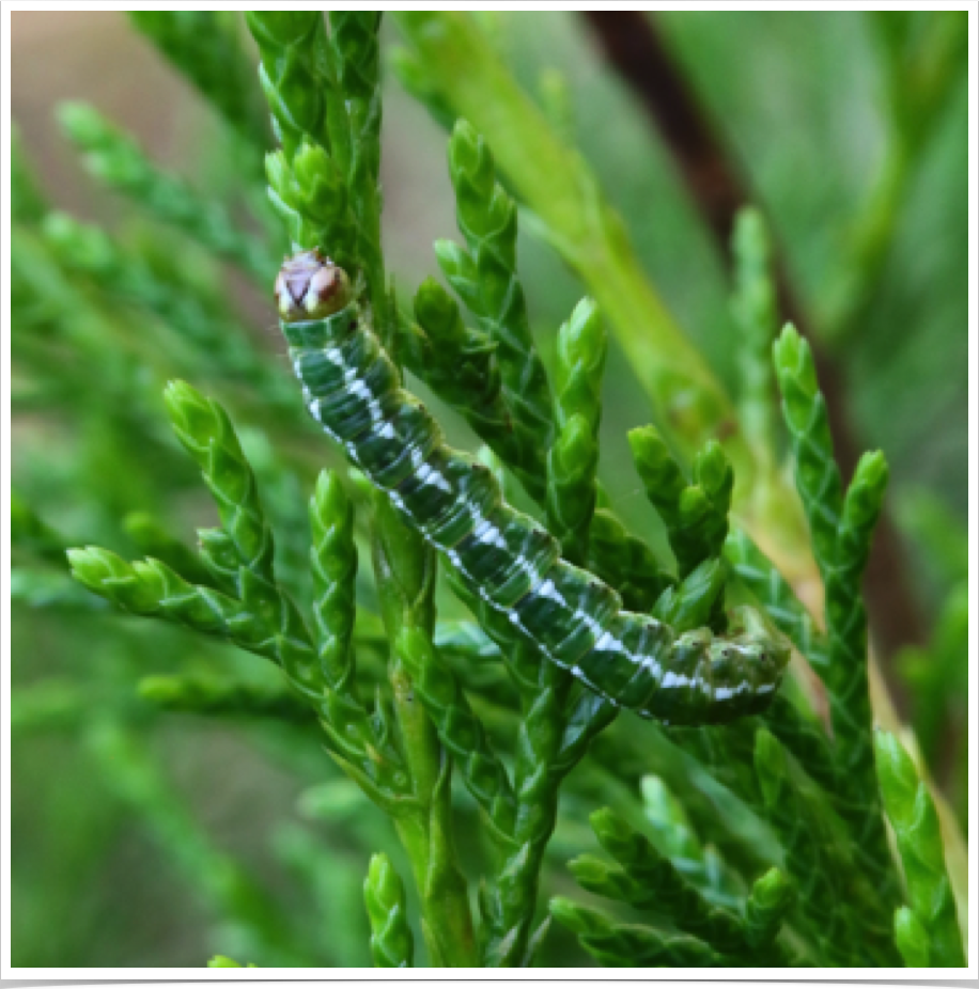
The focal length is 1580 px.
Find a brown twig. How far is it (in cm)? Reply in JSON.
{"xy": [718, 214], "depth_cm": 7.9}
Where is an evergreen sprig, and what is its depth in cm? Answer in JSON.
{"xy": [496, 294], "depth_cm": 5.0}
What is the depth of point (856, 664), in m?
0.053
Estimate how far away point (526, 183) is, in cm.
6.3
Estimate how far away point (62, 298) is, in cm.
8.0
